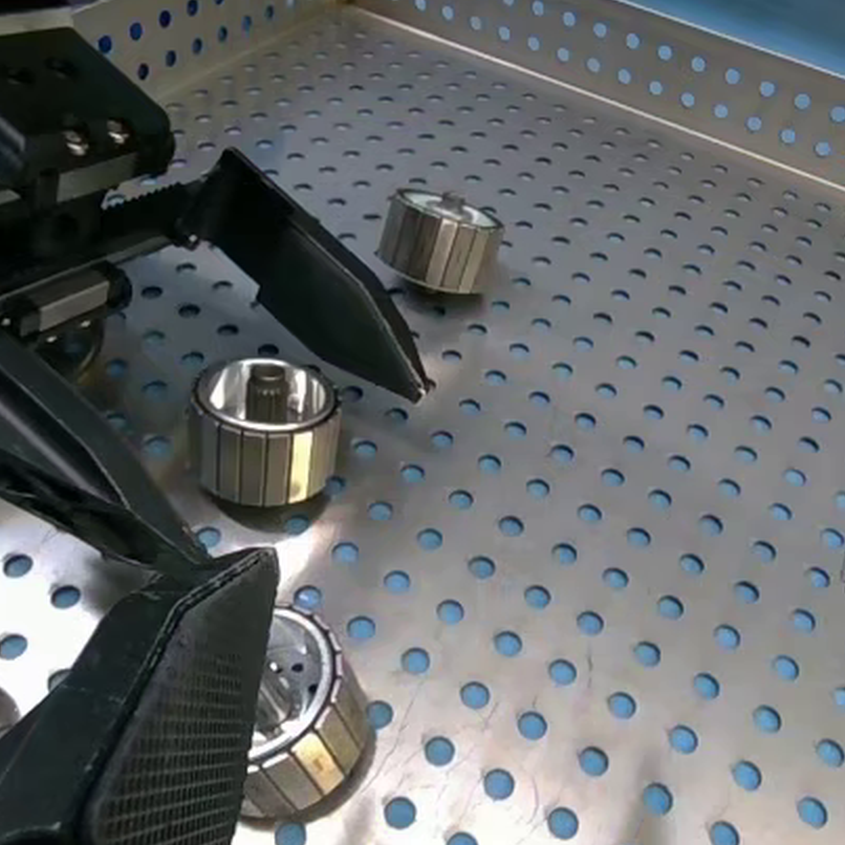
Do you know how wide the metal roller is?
0.036 m
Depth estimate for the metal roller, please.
0.190 m
